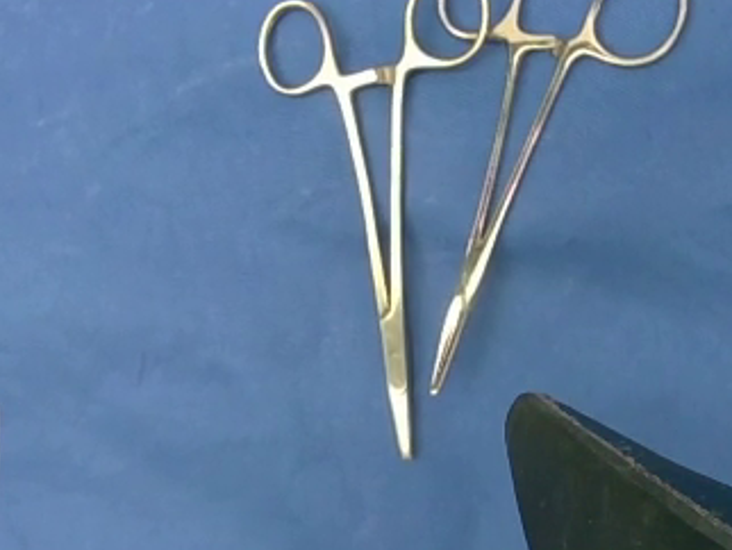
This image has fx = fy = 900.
Input: Does the TCP fall short of the scissors seen at <414, 60> after 8 cm along its heading?
A. Yes B. No
Output: A
Input: Would you say the scissors seen at <414, 60> is left or right of the gripper?
A. left B. right
Output: B
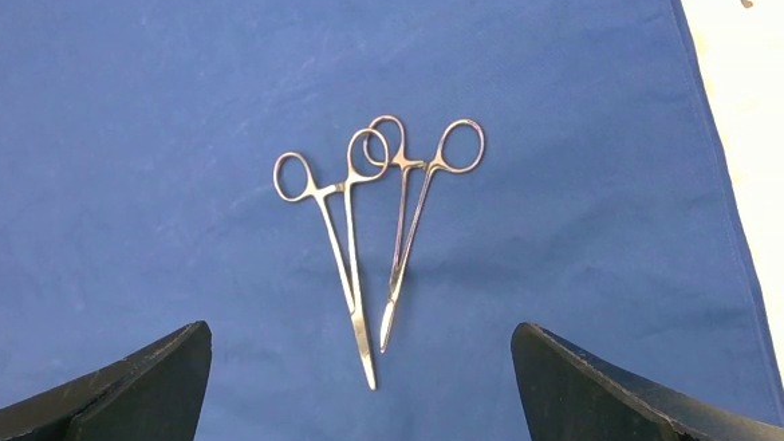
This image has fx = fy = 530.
Input: Does the TCP fall short of the cloth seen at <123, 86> after 60 cm along its heading?
A. No B. Yes
Output: A
Input: Would you say the cloth is left or right of the gripper?
A. left B. right
Output: A
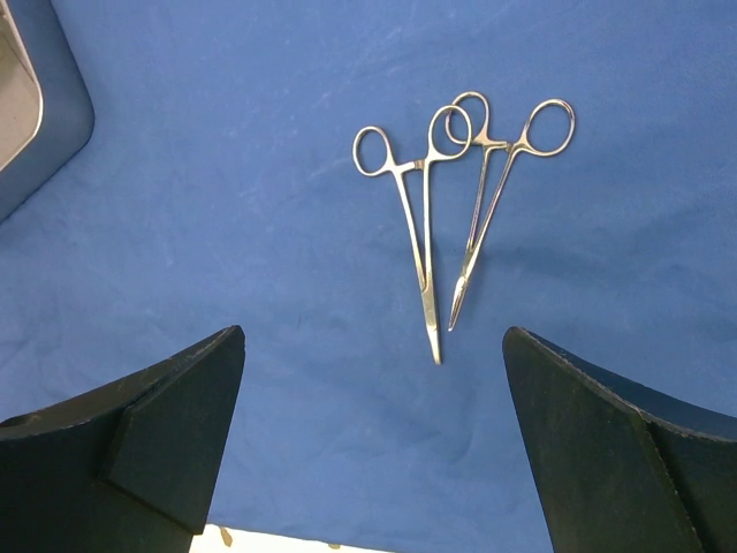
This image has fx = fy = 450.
Input: Does the TCP fall short of the cloth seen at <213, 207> after 9 cm along its heading?
A. Yes B. No
Output: A
Input: Would you say the scissors seen at <423, 164> is left or right of the gripper?
A. left B. right
Output: B
